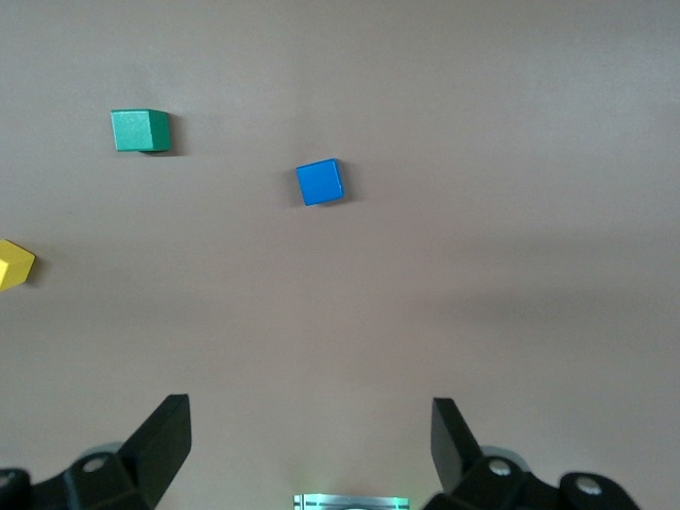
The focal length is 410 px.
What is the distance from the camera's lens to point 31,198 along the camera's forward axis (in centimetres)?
58.0

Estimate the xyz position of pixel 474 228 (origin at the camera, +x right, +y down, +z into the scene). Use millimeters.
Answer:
(181, -38, 567)

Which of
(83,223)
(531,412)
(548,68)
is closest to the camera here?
(548,68)

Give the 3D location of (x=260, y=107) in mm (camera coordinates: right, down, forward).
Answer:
(-107, -195, 538)

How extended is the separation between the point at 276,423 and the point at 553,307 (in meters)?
0.458

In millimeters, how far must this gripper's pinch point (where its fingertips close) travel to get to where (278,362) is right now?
486

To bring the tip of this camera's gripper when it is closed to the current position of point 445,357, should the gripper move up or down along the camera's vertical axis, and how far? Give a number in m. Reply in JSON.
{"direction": "down", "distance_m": 0.092}

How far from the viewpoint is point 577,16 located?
49.6cm

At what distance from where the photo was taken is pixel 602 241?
563 mm

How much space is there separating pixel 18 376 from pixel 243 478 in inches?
15.75

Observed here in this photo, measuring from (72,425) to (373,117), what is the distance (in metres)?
0.687

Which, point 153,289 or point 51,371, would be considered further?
point 51,371

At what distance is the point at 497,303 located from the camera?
1.942 ft

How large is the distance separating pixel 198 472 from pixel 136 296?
320mm

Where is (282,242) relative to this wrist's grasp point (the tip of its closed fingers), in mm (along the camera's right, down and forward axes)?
(-75, -79, 418)

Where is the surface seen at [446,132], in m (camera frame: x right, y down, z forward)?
(0.136, -0.163, 0.536)

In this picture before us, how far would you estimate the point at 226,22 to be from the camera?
1.683 ft

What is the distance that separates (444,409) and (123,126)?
0.519m

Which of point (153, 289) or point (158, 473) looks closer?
point (158, 473)

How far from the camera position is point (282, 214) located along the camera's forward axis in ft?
1.877

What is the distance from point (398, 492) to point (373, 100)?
2.027 ft

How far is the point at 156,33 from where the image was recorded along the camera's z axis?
519 mm

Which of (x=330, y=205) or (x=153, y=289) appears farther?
(x=153, y=289)

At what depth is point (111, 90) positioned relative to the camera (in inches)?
21.23

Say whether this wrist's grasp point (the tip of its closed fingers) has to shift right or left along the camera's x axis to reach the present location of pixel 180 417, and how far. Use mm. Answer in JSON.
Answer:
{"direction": "left", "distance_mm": 45}

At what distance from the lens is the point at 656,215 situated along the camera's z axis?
55.1 cm

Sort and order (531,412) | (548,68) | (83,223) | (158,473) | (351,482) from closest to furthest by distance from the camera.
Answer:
(158,473) < (548,68) < (83,223) < (531,412) < (351,482)
